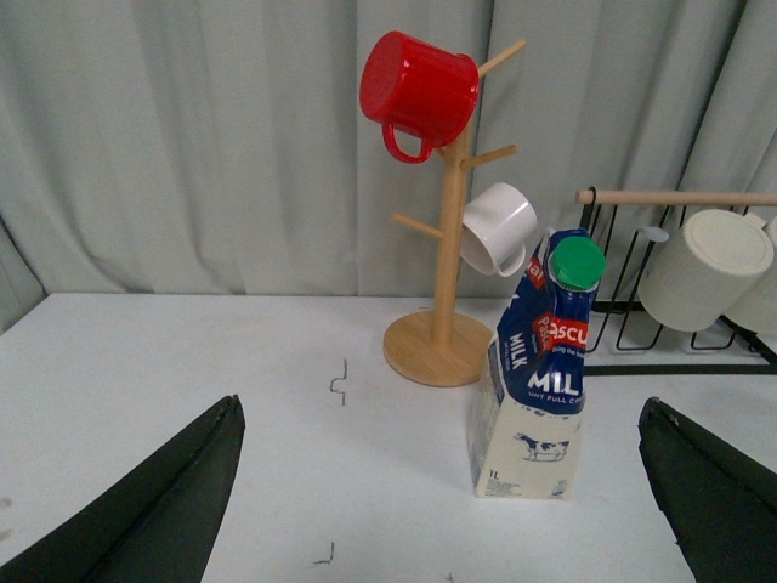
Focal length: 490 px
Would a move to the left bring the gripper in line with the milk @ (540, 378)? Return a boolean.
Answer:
False
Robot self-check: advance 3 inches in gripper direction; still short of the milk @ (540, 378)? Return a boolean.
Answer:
True
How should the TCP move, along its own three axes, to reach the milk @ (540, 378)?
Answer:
3.3 inches right, 4.7 inches down and 6.0 inches forward
